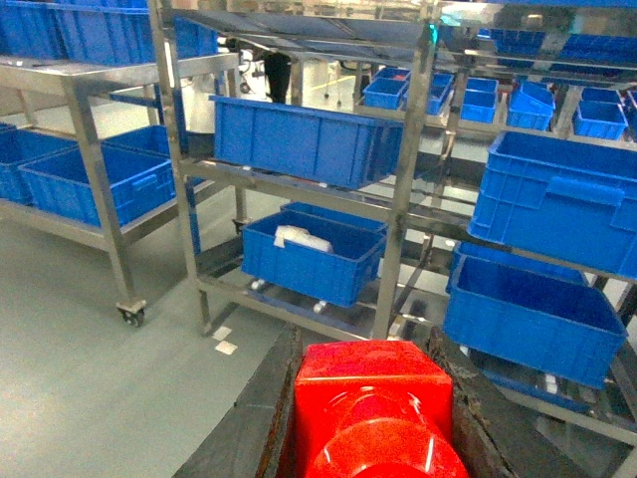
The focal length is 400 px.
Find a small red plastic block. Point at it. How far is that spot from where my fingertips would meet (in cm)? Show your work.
Where the fingertips would meet: at (357, 340), depth ≈ 10.1 cm
Small red plastic block: at (374, 398), depth ≈ 7.5 cm
Forward = object depth − fingertip depth = 7.5 − 10.1 = -2.6 cm
Right of the fingertips ≈ 0.1 cm
Down from the fingertips ≈ 0.5 cm
Distance = √(forward² + right² + down²) = √((-2.6)² + 0.1² + 0.5²) = 2.6 cm
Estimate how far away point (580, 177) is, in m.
0.646
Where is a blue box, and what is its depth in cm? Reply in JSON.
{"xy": [558, 198], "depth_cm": 67.1}
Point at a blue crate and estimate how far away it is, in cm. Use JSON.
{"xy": [332, 278], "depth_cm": 123.1}
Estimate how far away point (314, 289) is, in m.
1.277
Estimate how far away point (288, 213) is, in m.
1.574
